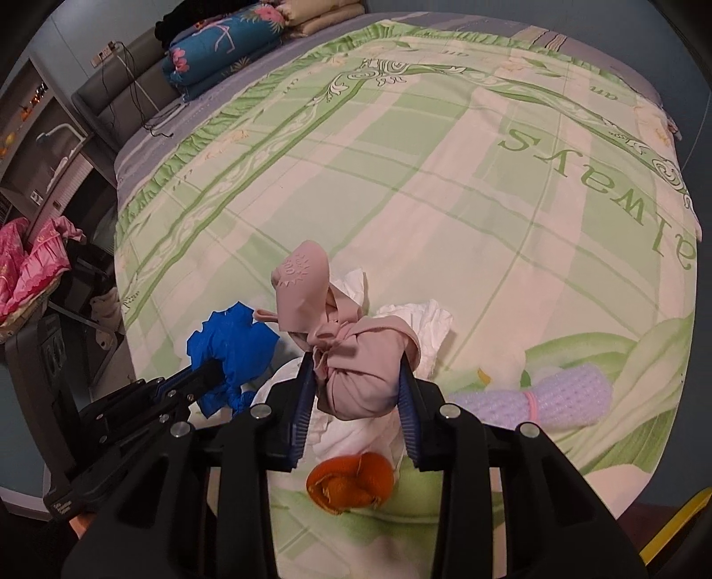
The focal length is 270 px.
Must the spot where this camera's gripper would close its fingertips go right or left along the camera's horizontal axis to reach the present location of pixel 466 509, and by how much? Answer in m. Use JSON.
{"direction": "right", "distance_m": 0.023}

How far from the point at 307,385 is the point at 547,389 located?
155 millimetres

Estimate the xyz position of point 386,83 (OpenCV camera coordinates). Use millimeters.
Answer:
(58, -397, 416)

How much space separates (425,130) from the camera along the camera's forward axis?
32.5 cm

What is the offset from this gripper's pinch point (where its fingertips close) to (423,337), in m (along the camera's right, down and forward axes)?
(0.046, -0.003, 0.055)

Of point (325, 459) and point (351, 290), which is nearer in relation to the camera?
point (325, 459)

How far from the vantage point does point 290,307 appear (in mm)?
111

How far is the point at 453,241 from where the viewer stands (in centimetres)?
24.4

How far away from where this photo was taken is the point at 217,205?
377mm

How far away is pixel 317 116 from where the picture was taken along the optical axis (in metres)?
0.43

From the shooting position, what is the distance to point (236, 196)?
374 millimetres

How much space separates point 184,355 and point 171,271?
0.15m

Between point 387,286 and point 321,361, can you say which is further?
point 387,286

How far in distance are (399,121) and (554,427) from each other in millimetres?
412

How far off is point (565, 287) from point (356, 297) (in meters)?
0.19

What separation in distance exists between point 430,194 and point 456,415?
0.826 ft

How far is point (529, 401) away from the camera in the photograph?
0.457 feet

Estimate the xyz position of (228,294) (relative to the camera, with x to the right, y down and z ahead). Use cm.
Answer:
(-14.5, 0.6, 28.6)

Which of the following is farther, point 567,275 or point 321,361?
point 567,275

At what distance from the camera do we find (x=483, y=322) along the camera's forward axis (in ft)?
0.67

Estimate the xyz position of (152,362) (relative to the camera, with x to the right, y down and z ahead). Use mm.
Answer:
(-260, 93, 269)

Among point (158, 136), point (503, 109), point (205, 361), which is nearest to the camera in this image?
point (205, 361)

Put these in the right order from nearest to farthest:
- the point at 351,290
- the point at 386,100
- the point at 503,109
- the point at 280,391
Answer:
the point at 280,391 < the point at 351,290 < the point at 503,109 < the point at 386,100

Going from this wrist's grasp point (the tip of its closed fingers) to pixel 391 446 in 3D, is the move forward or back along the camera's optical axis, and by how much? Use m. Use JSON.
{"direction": "forward", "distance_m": 0.049}

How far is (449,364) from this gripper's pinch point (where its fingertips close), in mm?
101

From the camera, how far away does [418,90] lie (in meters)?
0.38

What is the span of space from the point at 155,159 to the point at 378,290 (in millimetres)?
937
